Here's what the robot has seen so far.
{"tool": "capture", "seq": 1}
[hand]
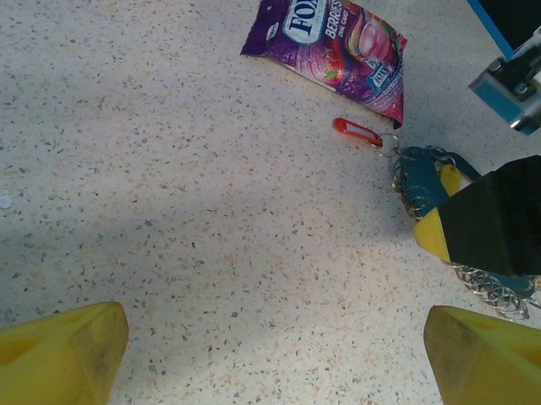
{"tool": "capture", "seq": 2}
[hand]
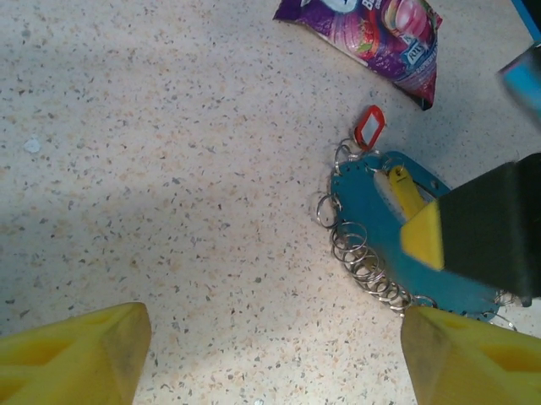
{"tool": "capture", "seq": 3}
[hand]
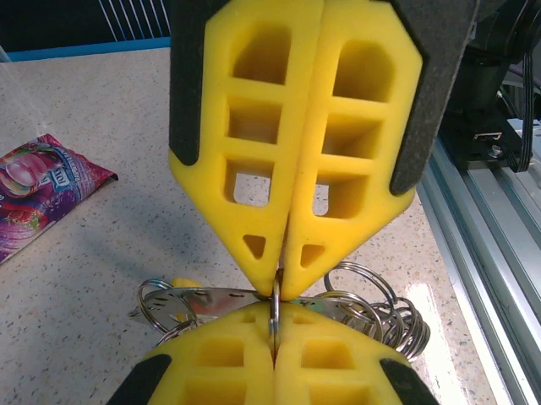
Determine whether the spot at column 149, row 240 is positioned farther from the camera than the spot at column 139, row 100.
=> No.
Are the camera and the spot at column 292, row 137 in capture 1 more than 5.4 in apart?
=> Yes.
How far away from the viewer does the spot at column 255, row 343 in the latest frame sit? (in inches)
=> 2.7 in.
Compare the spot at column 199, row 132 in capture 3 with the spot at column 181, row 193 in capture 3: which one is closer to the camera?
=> The spot at column 199, row 132 in capture 3.
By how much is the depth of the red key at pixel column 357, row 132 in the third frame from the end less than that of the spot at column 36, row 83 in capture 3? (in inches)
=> 9.3 in.
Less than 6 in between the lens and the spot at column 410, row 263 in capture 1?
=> No.
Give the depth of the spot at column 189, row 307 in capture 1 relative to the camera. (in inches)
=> 7.3 in.
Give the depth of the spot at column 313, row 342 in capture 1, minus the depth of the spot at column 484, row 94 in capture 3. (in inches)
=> -5.2 in.
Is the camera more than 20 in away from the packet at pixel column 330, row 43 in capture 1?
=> No.
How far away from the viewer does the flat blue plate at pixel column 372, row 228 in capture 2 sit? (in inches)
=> 9.2 in.
